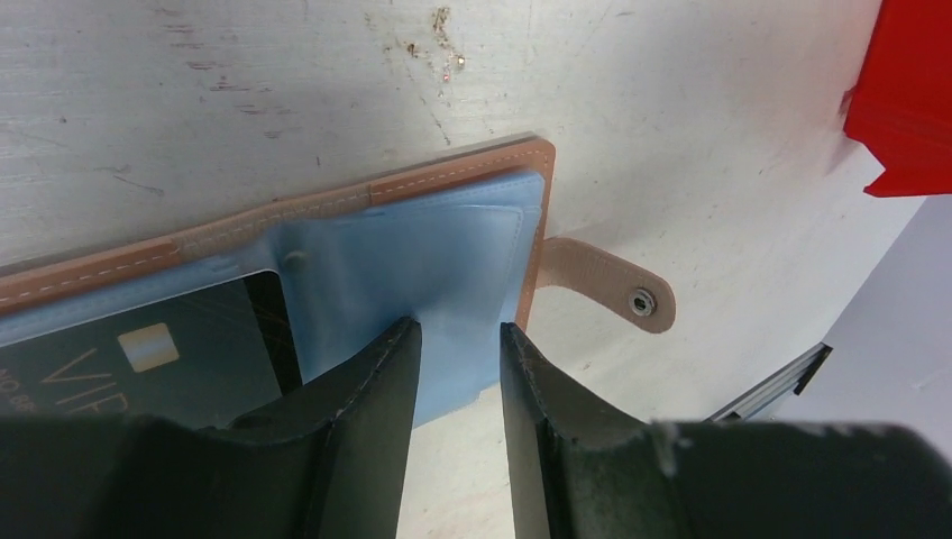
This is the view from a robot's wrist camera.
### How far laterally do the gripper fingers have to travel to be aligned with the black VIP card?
left by 5.8 centimeters

